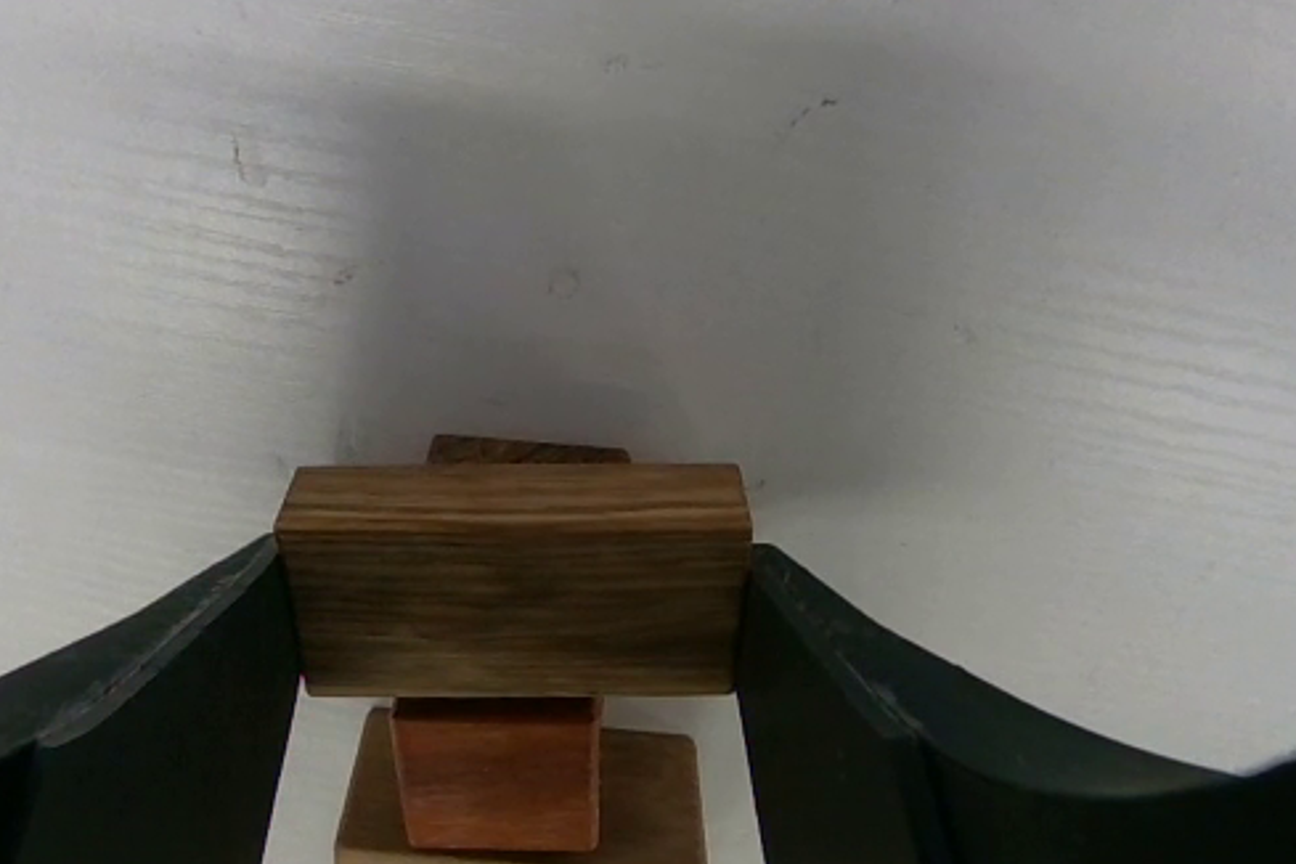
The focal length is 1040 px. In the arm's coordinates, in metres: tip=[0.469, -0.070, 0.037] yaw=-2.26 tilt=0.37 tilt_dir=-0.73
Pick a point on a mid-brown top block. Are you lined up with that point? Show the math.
Mid-brown top block: pixel (573, 579)
Going straight down, the gripper lands at: (521, 561)
Offset right in the image: about 0.007 m
Offset up in the image: about 0.011 m
Image right, in the arm's axes = (cos(yaw), sin(yaw)) = (cos(-2.26), sin(-2.26)) = (-0.636, -0.772)
Image up, in the arm's axes = (-sin(yaw), cos(yaw)) = (0.772, -0.636)
Move = offset right * image right + offset up * image up = 0.007 * (-0.636, -0.772) + 0.011 * (0.772, -0.636) = (0.004, -0.012) m
Target = tip + move = (0.469, -0.070) + (0.004, -0.012) = (0.473, -0.082) m
Distance to move = sqrt(0.004^2 + (-0.012)^2) = 0.013 m
Lined up (within 0.02 m)? 0.013 < 0.02, so yes
